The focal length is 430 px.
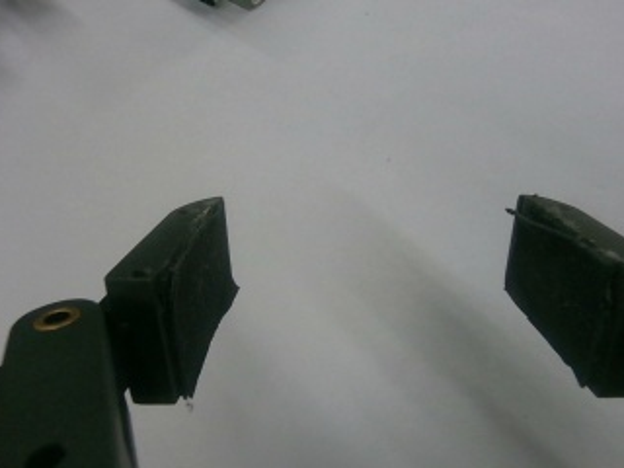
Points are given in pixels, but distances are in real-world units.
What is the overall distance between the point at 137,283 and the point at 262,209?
0.360ft

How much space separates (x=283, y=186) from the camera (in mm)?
179

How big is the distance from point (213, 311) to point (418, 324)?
0.071 meters

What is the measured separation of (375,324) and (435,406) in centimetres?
3.1

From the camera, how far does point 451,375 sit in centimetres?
12.4

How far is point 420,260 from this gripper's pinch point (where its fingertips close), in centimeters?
4.0

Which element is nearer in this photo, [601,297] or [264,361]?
[601,297]

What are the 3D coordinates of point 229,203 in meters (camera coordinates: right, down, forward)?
(-0.035, -0.013, 0.184)

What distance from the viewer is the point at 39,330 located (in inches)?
2.67

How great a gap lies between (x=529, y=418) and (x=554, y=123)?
0.107 meters

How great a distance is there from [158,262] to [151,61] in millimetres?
221

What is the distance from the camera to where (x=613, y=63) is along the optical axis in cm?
16.0

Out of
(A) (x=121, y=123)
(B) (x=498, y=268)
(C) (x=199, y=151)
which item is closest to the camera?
(B) (x=498, y=268)

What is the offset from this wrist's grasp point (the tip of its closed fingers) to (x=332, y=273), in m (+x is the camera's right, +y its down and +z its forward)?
(-0.008, 0.008, 0.041)

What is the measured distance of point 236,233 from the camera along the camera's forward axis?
0.575ft

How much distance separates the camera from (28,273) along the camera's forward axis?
0.654 ft

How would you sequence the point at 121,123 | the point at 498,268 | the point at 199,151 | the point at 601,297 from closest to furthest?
the point at 601,297 → the point at 498,268 → the point at 199,151 → the point at 121,123

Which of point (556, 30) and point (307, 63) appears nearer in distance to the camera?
point (556, 30)

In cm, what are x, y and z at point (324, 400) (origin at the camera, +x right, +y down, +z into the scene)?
(0.4, 5.2, 13.2)

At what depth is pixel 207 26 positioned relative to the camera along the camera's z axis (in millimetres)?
256

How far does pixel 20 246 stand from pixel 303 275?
0.481 ft

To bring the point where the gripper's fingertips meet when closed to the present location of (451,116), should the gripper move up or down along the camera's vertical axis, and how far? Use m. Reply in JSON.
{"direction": "up", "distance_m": 0.055}

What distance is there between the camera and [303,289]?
0.153m

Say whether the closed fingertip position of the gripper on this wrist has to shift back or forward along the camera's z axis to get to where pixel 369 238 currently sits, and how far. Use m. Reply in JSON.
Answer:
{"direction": "forward", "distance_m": 0.044}

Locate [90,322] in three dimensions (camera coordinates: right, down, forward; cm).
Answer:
(-3.5, 1.4, 6.9)

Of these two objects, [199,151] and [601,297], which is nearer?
[601,297]

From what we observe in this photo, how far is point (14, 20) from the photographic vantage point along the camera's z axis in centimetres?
33.5
